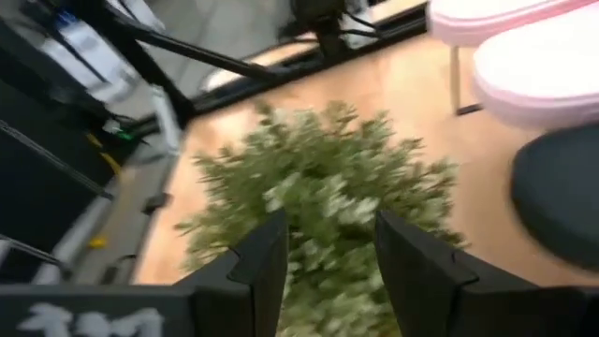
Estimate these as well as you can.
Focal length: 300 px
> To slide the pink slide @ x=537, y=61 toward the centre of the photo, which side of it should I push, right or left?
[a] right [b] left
[a] right
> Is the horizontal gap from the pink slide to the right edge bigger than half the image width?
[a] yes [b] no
[b] no
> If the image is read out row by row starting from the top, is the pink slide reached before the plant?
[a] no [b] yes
[b] yes
